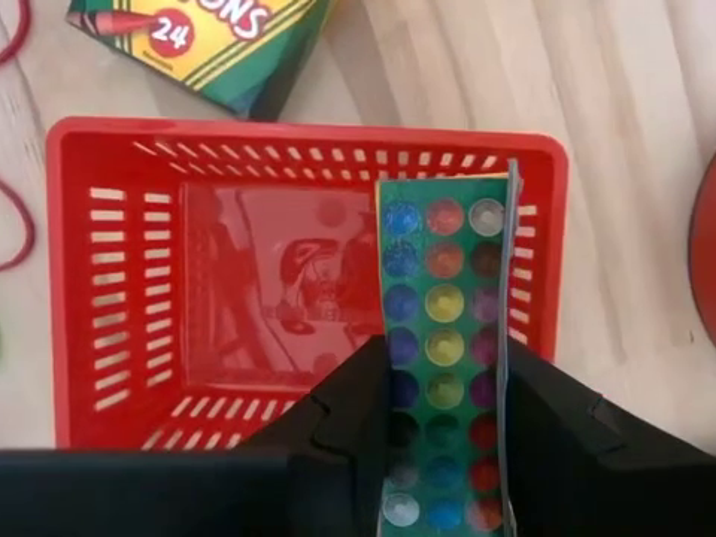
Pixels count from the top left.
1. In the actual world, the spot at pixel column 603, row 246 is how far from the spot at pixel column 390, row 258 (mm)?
139 millimetres.
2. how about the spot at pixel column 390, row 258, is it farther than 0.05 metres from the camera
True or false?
True.
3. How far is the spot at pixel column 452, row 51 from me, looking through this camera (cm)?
19.1 centimetres.
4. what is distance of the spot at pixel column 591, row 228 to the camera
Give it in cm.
19.2 centimetres.
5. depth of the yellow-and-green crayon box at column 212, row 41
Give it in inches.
6.7 inches.
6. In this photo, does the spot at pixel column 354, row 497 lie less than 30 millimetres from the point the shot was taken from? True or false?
False.
